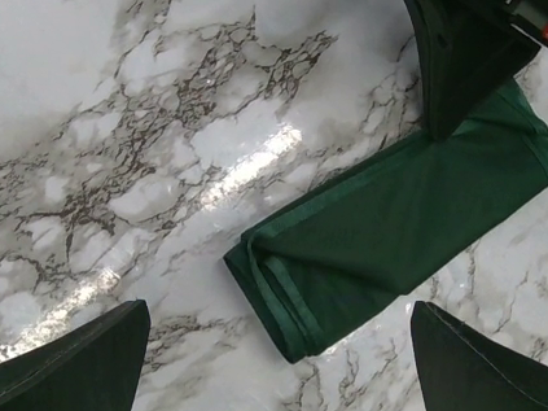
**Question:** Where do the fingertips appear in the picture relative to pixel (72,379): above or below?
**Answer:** Above.

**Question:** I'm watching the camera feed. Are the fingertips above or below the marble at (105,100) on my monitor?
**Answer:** Below.

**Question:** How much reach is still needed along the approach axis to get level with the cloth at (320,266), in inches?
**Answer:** 3.9 inches.

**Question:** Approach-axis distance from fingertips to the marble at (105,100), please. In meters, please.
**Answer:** 0.169 meters.

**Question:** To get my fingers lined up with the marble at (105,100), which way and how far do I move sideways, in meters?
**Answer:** 0.105 meters left.

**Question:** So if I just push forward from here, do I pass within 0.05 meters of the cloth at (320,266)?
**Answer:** No.

